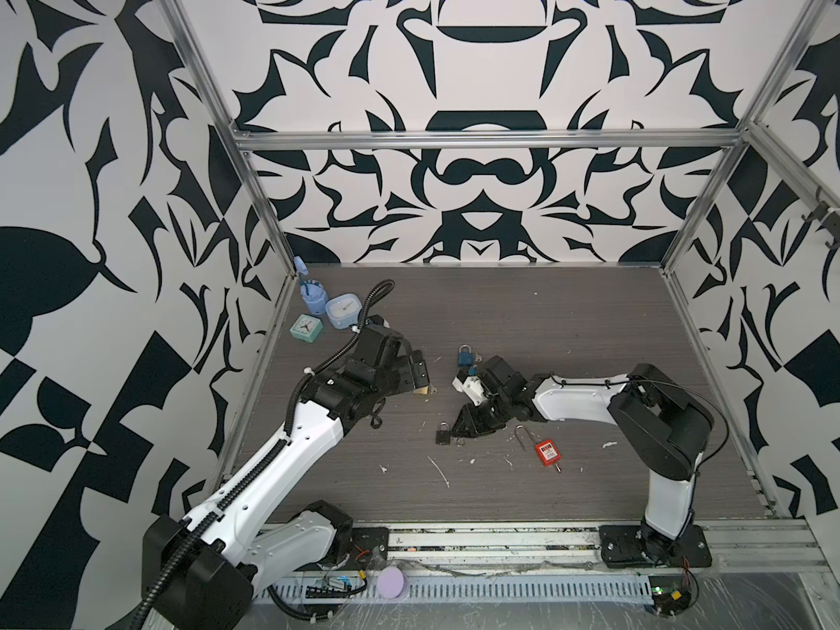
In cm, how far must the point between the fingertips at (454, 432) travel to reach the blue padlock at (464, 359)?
19.5
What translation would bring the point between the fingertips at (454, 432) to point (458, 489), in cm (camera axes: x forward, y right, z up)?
-6.3, 0.9, -9.9
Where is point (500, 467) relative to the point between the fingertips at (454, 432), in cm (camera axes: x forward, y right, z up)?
-3.0, 9.8, -6.6
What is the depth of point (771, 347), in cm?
87.4
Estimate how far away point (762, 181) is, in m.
0.899
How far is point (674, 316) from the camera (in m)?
1.157
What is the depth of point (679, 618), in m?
0.691
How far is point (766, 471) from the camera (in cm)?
89.5
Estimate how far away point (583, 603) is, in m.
0.705
